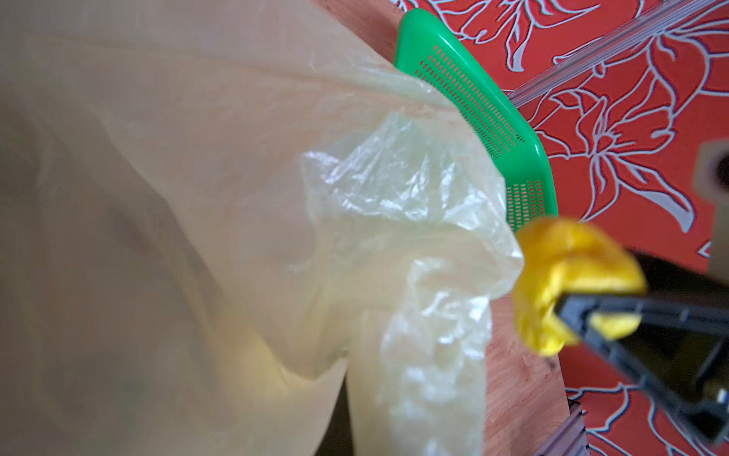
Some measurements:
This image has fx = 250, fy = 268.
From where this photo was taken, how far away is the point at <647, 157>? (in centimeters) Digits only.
50.7
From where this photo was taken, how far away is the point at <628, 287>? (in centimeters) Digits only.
15.1
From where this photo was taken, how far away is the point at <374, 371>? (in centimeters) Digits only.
8.0
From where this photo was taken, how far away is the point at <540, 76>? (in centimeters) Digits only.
64.0
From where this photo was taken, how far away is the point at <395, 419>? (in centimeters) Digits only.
6.8
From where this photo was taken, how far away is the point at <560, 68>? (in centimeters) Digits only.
61.1
